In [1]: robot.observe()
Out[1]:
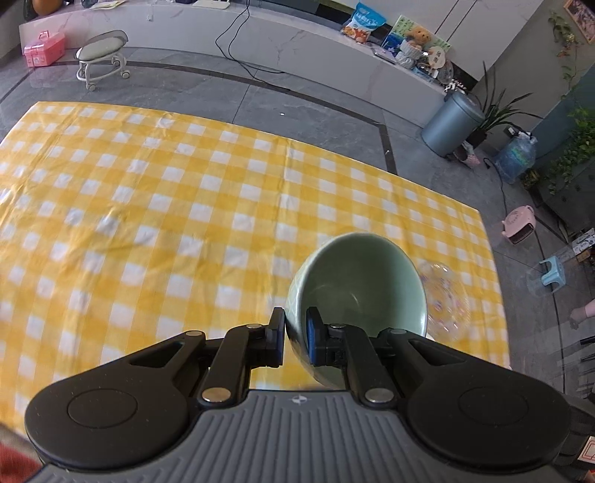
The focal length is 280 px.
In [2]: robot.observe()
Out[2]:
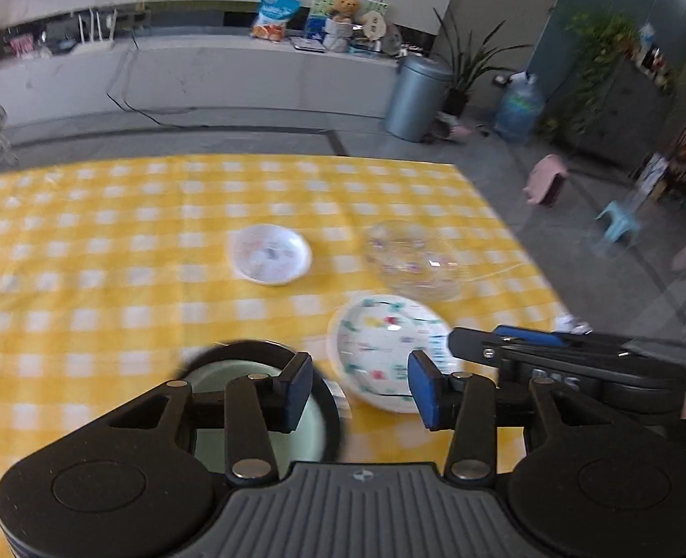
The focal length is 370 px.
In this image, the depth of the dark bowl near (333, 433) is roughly 8.8 inches.
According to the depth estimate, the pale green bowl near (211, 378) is 9.2 inches from the camera.
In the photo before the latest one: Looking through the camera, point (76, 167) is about 12.7 inches away.
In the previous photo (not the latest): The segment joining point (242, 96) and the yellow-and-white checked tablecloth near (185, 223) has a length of 41.0 inches.
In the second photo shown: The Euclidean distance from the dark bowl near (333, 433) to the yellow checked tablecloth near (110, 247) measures 13.7 inches.
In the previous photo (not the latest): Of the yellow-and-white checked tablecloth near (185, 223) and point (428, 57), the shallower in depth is the yellow-and-white checked tablecloth near (185, 223).
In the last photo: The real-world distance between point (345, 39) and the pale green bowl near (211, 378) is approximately 69.6 inches.
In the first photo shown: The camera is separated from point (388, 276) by 6.8 inches.
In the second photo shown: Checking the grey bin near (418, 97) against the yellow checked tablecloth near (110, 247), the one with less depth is the yellow checked tablecloth.
